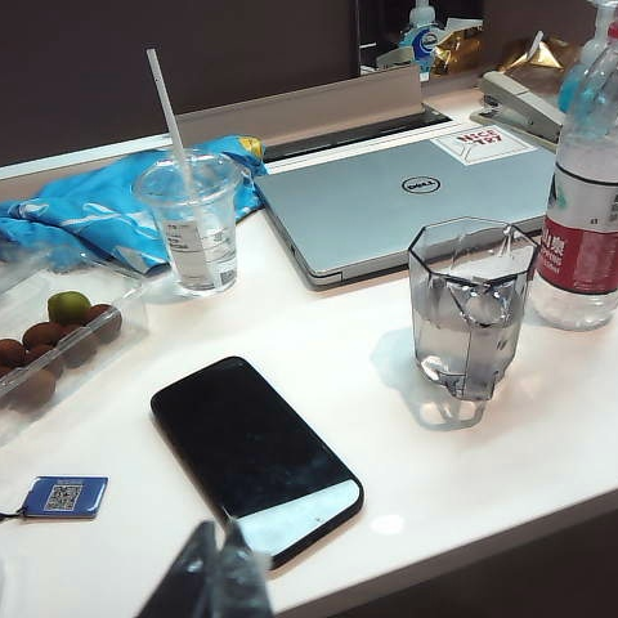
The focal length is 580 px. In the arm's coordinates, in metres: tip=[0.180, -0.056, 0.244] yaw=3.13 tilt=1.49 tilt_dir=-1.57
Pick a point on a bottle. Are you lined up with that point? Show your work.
Bottle: pixel (616, 128)
Where the gripper would land if lowered straight down: below the picture
Gap right in the picture ≈ 0.211 m
Gap up in the picture ≈ 0.310 m
Picture right, in the arm's axes = (cos(yaw), sin(yaw)) = (cos(3.13), sin(3.13)) = (-1.000, 0.012)
Picture up, in the arm's axes = (-sin(yaw), cos(yaw)) = (-0.012, -1.000)
Move = gap right × picture right + gap up × picture up = 0.211 × (-1.000, 0.012) + 0.310 × (-0.012, -1.000) = (-0.215, -0.307) m
New position = tip + move = (0.180, -0.056) + (-0.215, -0.307) = (-0.035, -0.363) m
Distance to move = √((-0.215)² + (-0.307)²) = 0.375 m
Lined up (within 0.02 m)? 0.375 ≥ 0.02, so no
